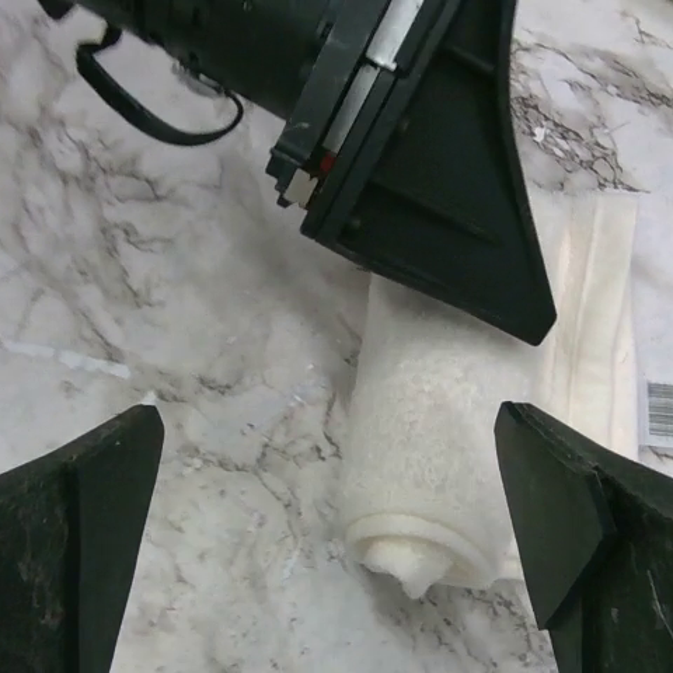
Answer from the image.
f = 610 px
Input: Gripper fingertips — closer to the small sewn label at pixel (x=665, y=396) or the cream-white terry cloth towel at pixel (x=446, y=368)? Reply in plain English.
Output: Pretty sure it's the cream-white terry cloth towel.
